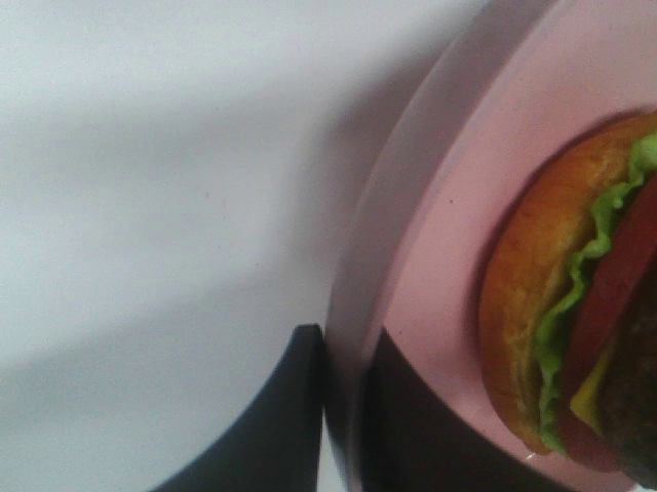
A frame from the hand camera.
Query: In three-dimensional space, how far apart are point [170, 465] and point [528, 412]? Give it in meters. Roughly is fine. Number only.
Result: 0.12
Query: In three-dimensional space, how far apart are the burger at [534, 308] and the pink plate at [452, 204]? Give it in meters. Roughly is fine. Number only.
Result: 0.03
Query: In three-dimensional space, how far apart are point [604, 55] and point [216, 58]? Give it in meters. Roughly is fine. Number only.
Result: 0.10
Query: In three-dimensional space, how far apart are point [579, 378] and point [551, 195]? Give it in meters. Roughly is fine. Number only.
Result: 0.04
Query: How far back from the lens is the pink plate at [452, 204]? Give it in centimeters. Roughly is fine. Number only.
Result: 12
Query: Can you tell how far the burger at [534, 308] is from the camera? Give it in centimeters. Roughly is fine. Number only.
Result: 12
